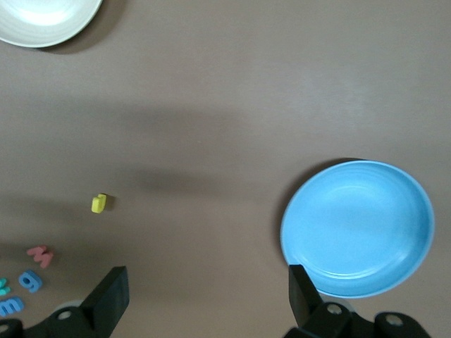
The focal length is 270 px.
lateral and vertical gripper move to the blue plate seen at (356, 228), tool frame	right by 0.194 m and down by 0.046 m
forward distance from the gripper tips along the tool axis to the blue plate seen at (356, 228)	0.208 m
